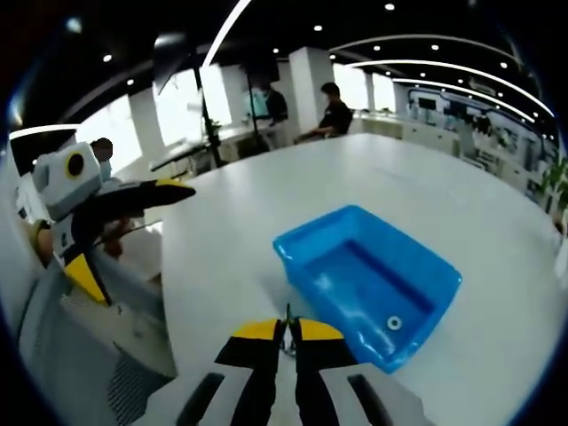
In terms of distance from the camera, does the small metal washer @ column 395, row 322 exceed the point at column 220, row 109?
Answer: No
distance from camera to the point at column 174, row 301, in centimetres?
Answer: 20.4 cm
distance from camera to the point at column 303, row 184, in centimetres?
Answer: 44.3 cm
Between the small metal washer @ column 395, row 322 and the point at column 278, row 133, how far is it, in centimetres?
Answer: 224.0 cm
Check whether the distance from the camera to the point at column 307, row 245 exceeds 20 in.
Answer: No
